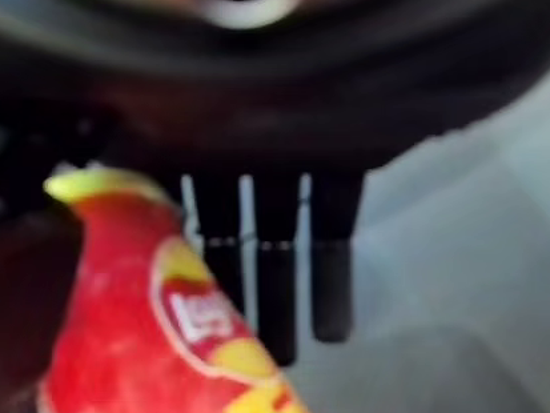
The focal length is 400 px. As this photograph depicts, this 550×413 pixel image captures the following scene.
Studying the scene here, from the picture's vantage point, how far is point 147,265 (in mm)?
88

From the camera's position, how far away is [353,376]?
22.1 centimetres

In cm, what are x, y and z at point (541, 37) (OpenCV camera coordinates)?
(3.5, -2.1, 5.7)

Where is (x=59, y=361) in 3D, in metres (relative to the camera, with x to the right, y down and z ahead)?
(-0.045, 0.032, 0.078)

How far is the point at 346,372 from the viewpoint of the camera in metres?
0.223

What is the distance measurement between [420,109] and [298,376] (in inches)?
7.94

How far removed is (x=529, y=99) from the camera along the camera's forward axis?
232mm

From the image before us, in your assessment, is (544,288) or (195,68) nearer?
(195,68)

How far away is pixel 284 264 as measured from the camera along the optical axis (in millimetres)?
129

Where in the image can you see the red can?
[213,399]

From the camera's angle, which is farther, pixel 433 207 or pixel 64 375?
pixel 433 207

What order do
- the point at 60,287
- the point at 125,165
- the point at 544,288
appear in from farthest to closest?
the point at 544,288
the point at 125,165
the point at 60,287

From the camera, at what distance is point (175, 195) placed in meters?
0.121

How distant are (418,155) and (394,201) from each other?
2.9 centimetres

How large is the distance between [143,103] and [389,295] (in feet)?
0.651

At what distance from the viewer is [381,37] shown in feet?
0.175

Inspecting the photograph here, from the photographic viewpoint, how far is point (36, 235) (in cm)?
6.2

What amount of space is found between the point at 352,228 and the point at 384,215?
121mm
